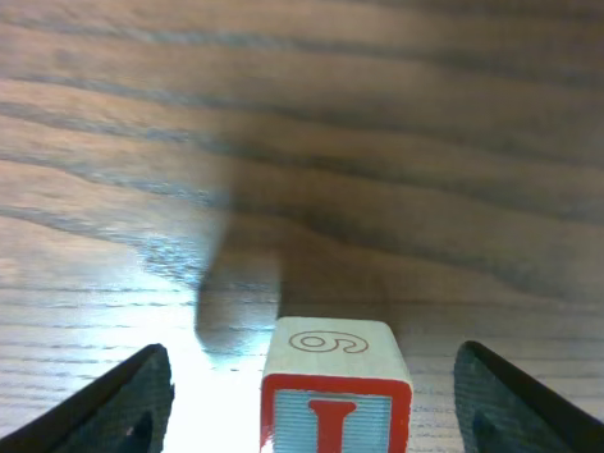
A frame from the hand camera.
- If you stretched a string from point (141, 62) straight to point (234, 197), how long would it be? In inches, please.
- 1.6 inches
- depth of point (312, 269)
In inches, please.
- 4.2 inches
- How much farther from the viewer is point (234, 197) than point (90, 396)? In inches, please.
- 1.3 inches
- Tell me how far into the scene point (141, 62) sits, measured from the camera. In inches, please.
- 4.0 inches
